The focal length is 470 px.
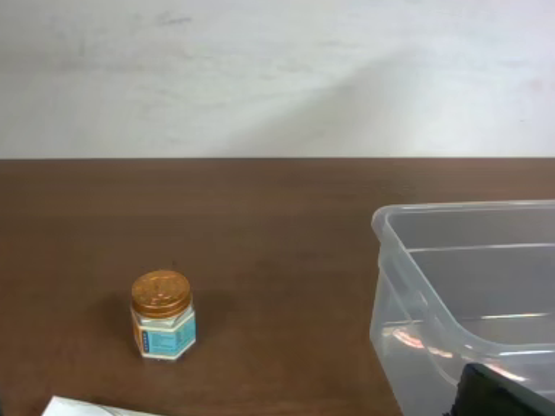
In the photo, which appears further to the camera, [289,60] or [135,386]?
[289,60]

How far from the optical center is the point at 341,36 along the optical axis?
0.578 metres

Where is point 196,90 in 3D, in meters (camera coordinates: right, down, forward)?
(-0.102, -0.146, 0.586)

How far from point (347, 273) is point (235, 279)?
0.098 metres

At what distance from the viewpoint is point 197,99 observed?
591 millimetres

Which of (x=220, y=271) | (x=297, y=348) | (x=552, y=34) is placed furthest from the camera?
(x=552, y=34)

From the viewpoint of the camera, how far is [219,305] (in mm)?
370

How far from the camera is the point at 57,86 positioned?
0.561 m

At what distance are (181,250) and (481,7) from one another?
0.452 meters

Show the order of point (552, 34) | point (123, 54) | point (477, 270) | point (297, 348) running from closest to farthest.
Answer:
point (297, 348) → point (477, 270) → point (123, 54) → point (552, 34)

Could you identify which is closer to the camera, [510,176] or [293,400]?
[293,400]

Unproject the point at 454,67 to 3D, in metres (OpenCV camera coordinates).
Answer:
(0.217, -0.174, 0.612)

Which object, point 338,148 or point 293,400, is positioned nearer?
point 293,400

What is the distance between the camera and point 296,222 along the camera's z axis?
19.33 inches

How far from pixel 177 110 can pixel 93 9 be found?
14.9 cm

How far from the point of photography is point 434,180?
0.601 m

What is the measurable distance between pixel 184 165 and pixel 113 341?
0.312 meters

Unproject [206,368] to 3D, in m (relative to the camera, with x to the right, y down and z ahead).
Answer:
(-0.048, 0.109, 0.311)

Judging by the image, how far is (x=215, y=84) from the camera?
585 millimetres

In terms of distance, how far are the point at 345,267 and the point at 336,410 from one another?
0.155 meters

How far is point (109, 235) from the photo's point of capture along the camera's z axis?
0.447 meters

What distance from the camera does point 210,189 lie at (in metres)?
0.545

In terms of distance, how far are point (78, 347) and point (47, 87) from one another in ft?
1.231
